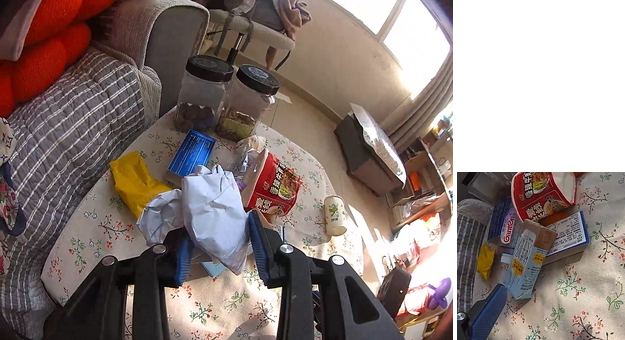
the red instant-noodle cup at <544, 194> distance from viewpoint = 8.0 inches.
estimated depth of the blue box at <568, 234> = 8.1 inches.
the spot at pixel <617, 245> z-depth = 6.6 inches.
the spot at pixel <482, 273> depth (from camera) = 13.2 inches.
farther one between the spot at pixel <515, 319> and the milk carton at <526, 265> = The spot at pixel <515, 319>.
depth to the spot at pixel <549, 287> = 8.7 inches.
the spot at pixel <491, 201> camera distance = 15.5 inches.
the milk carton at <526, 265> to the blue box at <568, 234> straight line = 2.9 inches.
